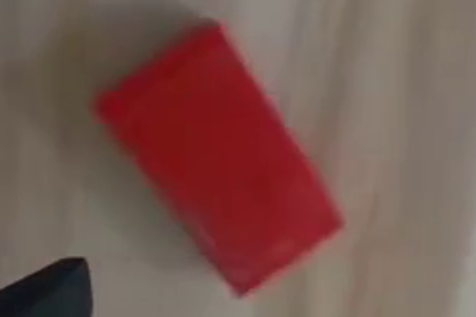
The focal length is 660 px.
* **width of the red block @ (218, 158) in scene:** 3.4 centimeters
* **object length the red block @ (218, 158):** 6.0 centimeters
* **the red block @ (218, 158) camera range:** 15.3 centimeters
